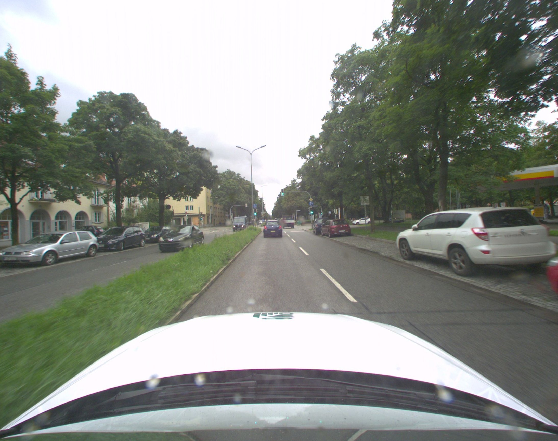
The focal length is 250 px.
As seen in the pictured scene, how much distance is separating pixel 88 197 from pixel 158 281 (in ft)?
40.9

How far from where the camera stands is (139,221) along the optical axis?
35831 mm

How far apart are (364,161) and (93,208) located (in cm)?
3282

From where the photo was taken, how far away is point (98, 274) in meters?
7.75

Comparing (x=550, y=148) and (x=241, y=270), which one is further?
(x=550, y=148)

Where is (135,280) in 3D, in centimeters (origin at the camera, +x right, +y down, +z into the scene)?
(-289, 119, 488)

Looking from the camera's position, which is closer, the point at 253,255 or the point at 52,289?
the point at 52,289

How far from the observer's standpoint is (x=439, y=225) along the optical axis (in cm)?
735

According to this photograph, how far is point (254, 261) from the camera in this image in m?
9.12

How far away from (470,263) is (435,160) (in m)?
19.4

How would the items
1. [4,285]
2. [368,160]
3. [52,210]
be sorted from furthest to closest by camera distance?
[52,210] > [368,160] > [4,285]

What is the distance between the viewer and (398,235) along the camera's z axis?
31.3ft

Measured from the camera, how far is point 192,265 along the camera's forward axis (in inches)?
260

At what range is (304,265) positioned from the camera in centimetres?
819

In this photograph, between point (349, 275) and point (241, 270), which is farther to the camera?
point (241, 270)

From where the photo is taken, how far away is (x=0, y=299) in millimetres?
5286

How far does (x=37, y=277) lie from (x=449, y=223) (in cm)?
1283

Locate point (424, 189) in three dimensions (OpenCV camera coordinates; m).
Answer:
(12.87, -2.77, 22.42)

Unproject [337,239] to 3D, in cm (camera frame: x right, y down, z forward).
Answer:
(420, 134, 1813)

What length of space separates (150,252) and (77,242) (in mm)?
3399

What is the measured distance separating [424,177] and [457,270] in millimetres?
18399

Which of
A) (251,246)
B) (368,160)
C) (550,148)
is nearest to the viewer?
(251,246)

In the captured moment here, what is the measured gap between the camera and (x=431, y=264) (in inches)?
310
